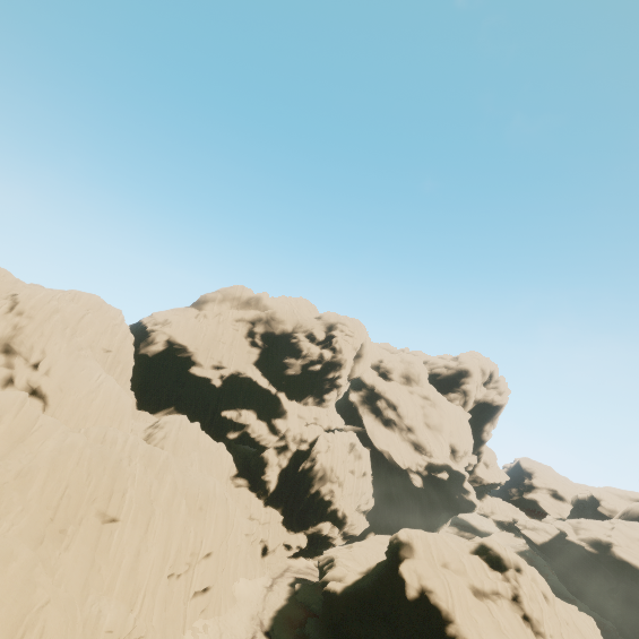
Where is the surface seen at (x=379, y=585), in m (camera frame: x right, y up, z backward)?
(5.13, -22.72, -31.63)

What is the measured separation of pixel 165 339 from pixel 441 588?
4756 centimetres

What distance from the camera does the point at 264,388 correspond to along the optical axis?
58551mm

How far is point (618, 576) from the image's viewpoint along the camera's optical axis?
1945 inches

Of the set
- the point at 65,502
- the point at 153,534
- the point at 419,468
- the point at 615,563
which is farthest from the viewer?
the point at 419,468

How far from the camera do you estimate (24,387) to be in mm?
33040

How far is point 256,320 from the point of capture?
68.7 meters

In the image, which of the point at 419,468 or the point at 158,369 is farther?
the point at 419,468

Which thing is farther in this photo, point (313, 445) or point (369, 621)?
point (313, 445)

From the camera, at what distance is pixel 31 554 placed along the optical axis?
15.8m

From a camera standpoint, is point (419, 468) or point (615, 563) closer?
point (615, 563)

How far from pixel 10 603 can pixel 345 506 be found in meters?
48.7

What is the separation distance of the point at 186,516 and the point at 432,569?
20338mm

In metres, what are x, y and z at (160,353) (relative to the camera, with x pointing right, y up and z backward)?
(-24.68, -5.35, -56.48)

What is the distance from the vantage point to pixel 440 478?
64958mm

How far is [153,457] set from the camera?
31667 mm

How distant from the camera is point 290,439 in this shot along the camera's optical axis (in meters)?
54.1

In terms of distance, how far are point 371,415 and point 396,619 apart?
155 feet

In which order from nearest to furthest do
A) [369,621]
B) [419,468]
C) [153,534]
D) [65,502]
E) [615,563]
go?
1. [65,502]
2. [153,534]
3. [369,621]
4. [615,563]
5. [419,468]

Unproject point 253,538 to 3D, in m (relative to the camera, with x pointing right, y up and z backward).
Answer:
(-7.88, -26.47, -44.56)

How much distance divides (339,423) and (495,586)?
108 feet

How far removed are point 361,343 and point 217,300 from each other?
29.1 meters

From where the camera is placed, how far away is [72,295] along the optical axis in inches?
2002
